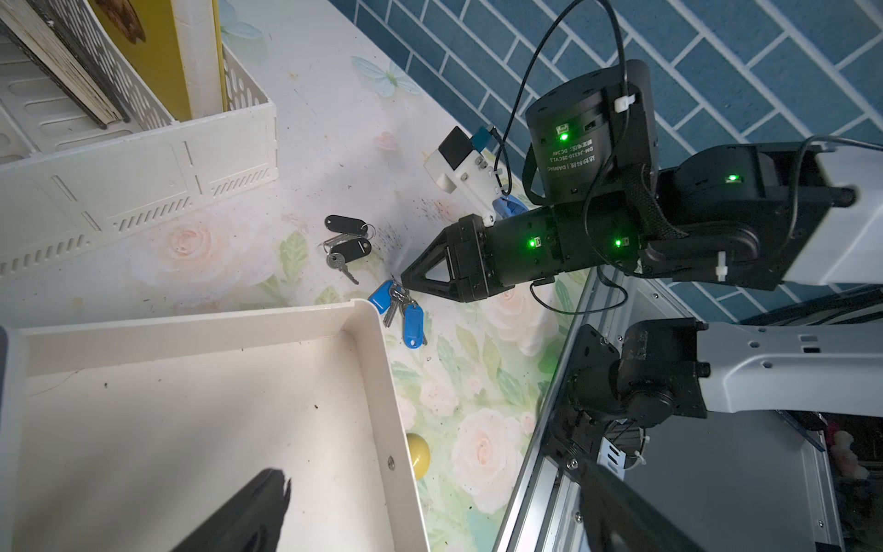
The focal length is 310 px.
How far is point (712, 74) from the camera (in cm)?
38.0
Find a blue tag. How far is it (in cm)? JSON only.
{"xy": [412, 328], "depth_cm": 34.5}
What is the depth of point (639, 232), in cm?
21.6
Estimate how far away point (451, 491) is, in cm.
30.4
